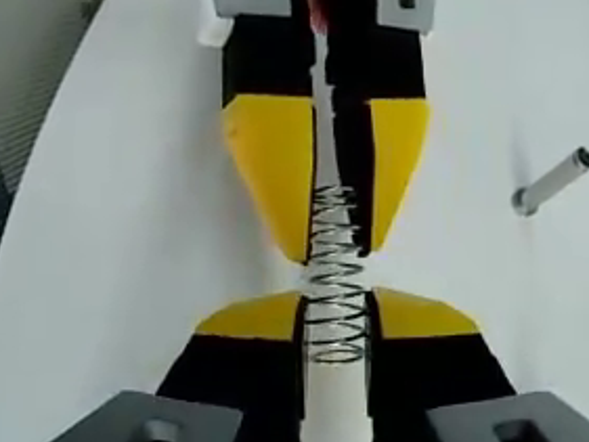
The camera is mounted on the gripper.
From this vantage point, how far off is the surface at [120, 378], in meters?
About 0.178m
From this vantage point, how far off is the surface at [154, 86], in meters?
About 0.225m
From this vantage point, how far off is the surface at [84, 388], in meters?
About 0.174m
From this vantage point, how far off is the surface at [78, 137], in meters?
About 0.211m
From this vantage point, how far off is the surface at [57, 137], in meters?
About 0.209m
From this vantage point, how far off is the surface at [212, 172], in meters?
About 0.214m
